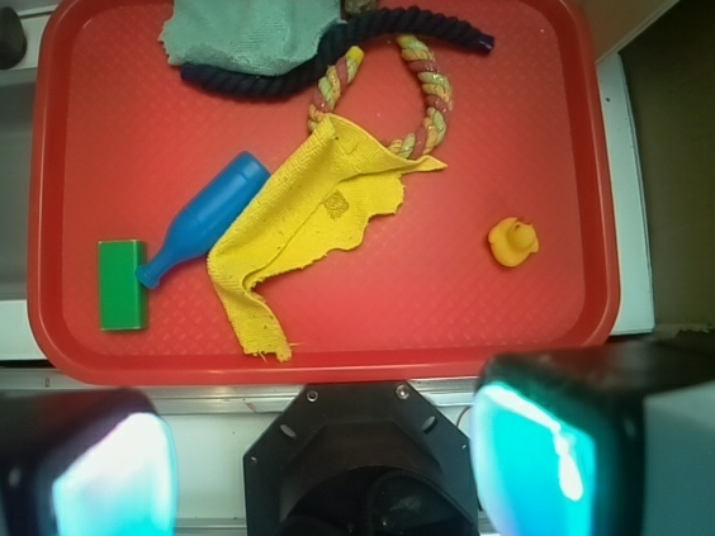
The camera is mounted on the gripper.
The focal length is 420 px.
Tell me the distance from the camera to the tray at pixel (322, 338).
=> 284mm
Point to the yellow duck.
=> (512, 240)
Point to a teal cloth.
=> (247, 23)
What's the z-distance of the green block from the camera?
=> 261mm
